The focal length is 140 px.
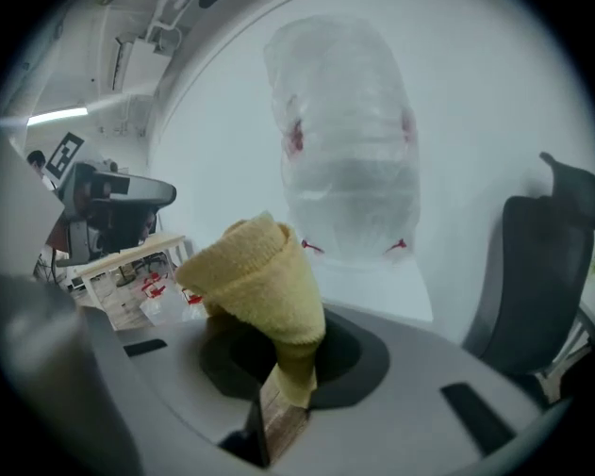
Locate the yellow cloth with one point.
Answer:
[263,279]

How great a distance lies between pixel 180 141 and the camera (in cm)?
90.5

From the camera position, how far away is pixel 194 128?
2.464ft

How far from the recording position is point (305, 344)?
0.07 meters

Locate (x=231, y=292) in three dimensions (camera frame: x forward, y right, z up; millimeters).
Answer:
(59, -30, -25)

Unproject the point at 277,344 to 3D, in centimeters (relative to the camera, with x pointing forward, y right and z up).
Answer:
(7.4, -1.2, -6.3)

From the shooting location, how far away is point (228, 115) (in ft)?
1.84

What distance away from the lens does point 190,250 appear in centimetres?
121.5

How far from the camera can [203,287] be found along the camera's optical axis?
0.06m

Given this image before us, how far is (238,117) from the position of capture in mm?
536

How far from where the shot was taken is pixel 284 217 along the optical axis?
1.755 ft
